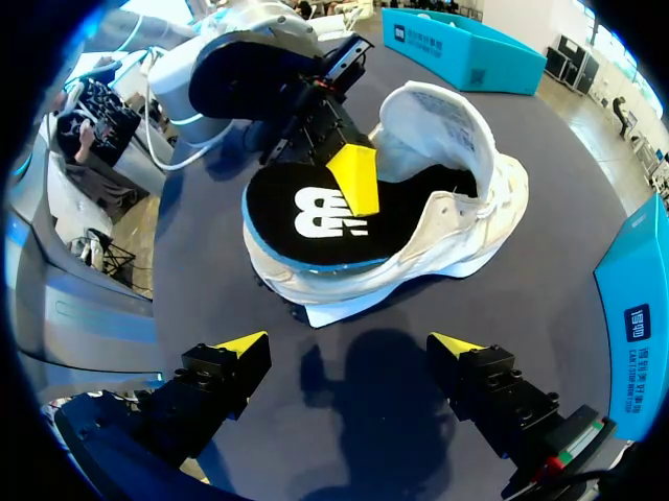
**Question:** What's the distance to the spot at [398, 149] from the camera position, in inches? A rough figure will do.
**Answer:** 5in

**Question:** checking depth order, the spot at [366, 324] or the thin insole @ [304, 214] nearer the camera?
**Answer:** the thin insole @ [304, 214]

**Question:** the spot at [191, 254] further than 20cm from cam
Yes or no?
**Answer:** yes

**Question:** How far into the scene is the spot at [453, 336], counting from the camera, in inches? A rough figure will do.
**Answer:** 7in

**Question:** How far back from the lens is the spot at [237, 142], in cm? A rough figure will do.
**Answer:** 32cm

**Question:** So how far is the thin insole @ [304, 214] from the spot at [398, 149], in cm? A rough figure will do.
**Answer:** 8cm

